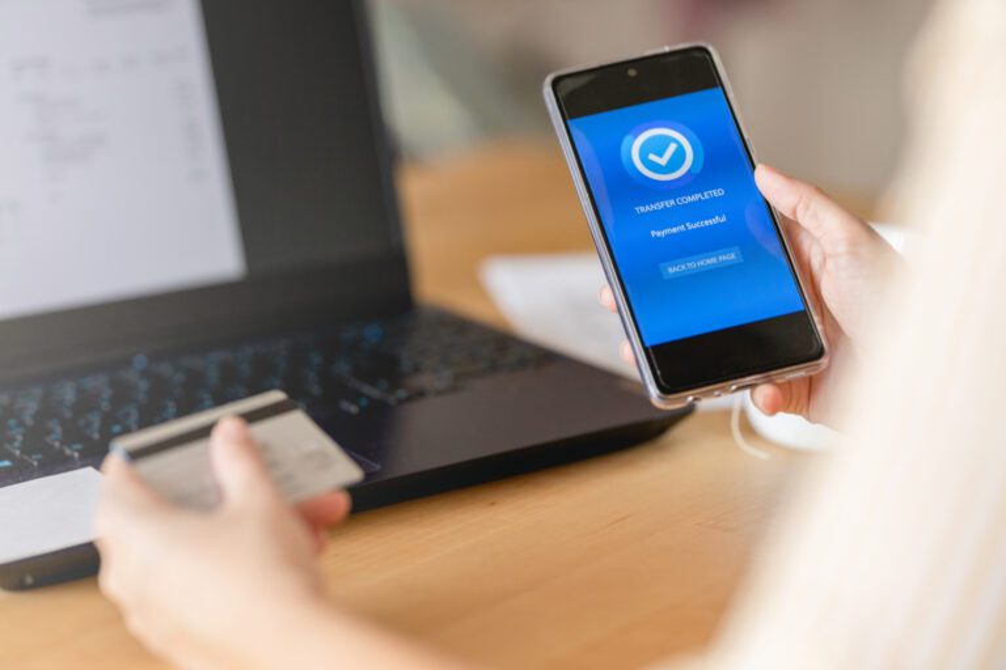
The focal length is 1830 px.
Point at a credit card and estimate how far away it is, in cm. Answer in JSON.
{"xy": [274, 441], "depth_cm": 72.9}
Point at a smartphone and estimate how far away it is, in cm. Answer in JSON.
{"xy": [684, 225], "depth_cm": 85.4}
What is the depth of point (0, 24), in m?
1.029
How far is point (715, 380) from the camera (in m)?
0.836
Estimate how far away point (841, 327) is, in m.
0.890
